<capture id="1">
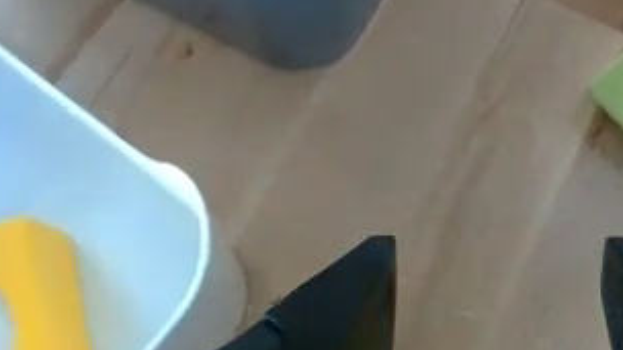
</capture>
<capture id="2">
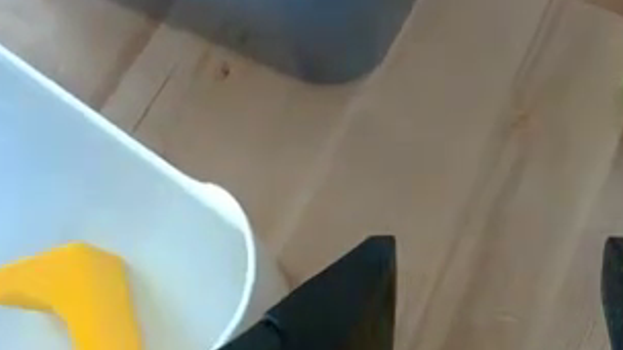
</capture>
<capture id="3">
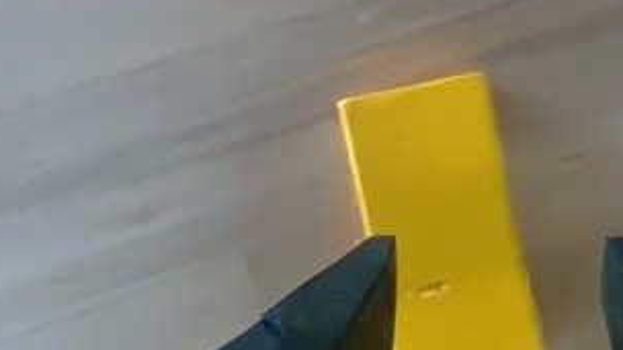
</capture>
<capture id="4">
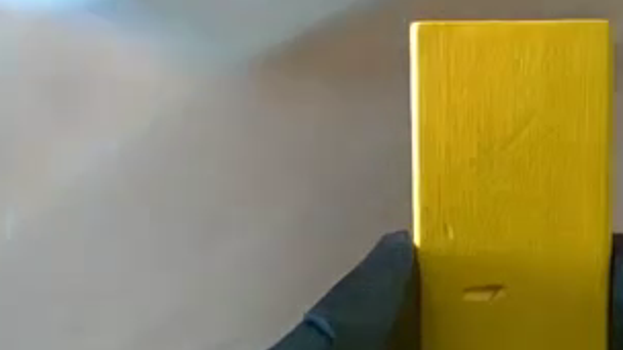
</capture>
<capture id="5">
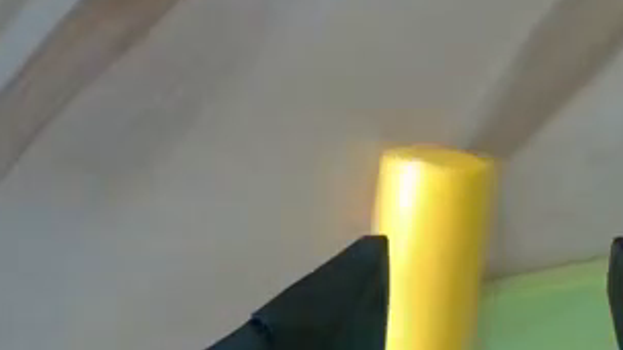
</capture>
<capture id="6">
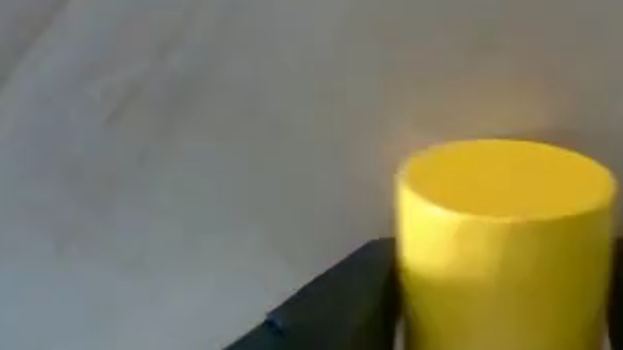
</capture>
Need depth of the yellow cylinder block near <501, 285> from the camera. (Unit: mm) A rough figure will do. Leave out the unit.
80
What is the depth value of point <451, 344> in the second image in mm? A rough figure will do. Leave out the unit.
215
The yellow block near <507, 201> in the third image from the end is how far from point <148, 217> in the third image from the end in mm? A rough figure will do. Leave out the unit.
137
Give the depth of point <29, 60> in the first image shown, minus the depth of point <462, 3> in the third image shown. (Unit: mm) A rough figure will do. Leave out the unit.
125
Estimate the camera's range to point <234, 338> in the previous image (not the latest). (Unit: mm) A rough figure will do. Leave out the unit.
74
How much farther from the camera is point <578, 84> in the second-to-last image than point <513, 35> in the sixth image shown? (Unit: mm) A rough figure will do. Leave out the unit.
102
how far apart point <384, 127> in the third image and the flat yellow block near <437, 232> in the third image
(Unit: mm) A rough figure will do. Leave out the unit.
23
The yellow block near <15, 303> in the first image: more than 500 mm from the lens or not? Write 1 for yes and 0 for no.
0
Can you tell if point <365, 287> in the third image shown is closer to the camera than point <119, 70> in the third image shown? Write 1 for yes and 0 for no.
1
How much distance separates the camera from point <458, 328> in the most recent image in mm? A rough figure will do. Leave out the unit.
85
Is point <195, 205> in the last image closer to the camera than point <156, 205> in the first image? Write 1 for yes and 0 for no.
1
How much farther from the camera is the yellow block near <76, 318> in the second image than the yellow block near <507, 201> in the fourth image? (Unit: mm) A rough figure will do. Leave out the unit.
136
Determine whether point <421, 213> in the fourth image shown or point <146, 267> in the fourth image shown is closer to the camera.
point <421, 213> in the fourth image shown
